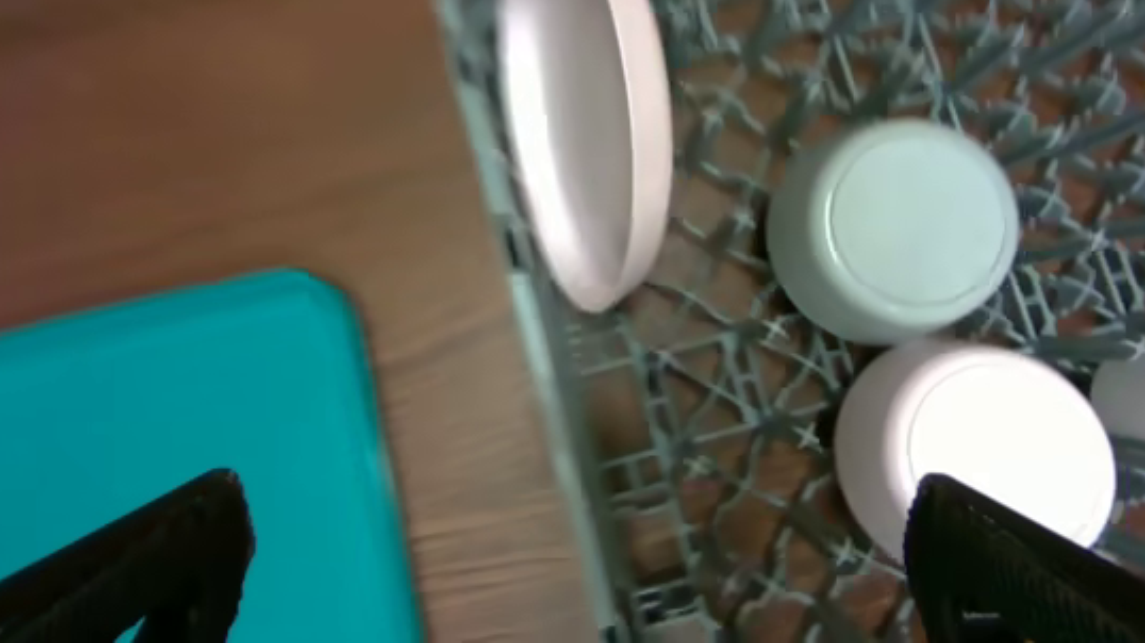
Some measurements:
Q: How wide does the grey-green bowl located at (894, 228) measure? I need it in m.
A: Approximately 0.111 m.
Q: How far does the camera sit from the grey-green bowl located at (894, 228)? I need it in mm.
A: About 313 mm from the camera.
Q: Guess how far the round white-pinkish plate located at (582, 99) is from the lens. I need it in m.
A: 0.326 m, roughly.
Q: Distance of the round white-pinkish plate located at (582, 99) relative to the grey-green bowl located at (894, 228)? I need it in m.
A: Just about 0.155 m.
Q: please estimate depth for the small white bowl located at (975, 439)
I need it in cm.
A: Approximately 30.0 cm.
